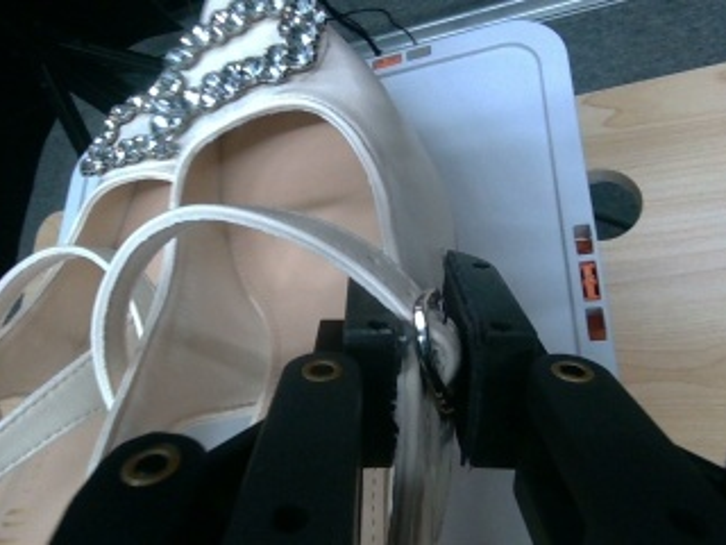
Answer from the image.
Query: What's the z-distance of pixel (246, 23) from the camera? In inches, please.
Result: 6.8 inches.
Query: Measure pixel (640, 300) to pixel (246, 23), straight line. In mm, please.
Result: 261 millimetres.
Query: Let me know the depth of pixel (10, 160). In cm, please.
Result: 122.9 centimetres.
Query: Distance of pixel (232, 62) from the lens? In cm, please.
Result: 16.8 centimetres.
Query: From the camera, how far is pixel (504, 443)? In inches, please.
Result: 3.1 inches.
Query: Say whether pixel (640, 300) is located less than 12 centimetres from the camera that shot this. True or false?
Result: False.
